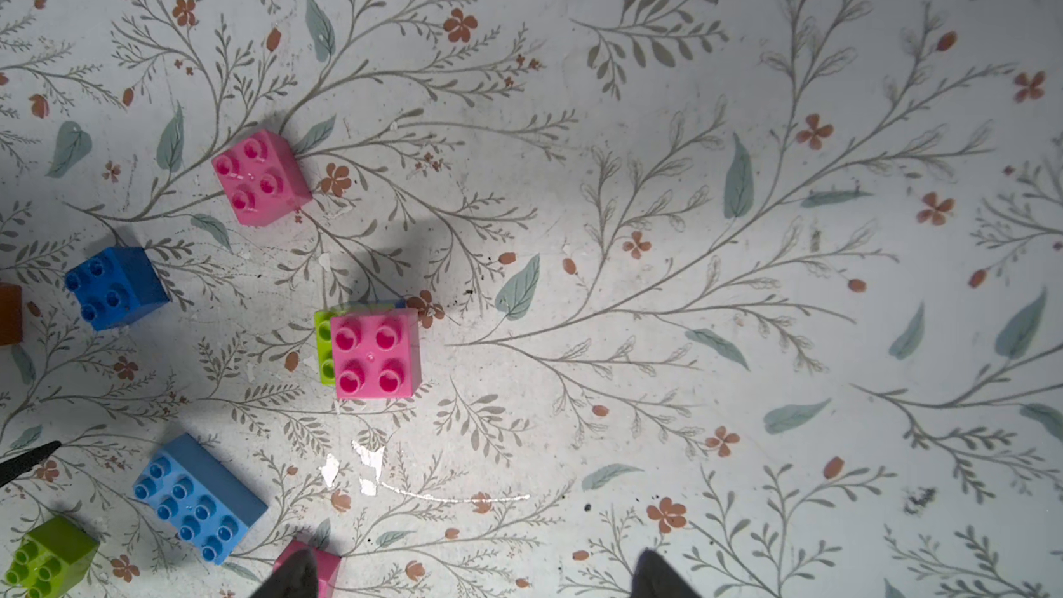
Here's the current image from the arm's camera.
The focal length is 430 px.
**With x increasing toward the image's left edge, which of the lime green brick at (54, 555) or the pink square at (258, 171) has the smaller x?**
The pink square.

**Suppose a light puff of air blows the pink brick at (334, 561) slightly toward the camera's left. Do the pink brick at (334, 561) and the lime green brick at (54, 555) end up further apart or closer together?**
Closer together.

**Which of the pink square or the lime green brick at (54, 555) sits with a smaller gap to the image's upper border?**
The pink square.

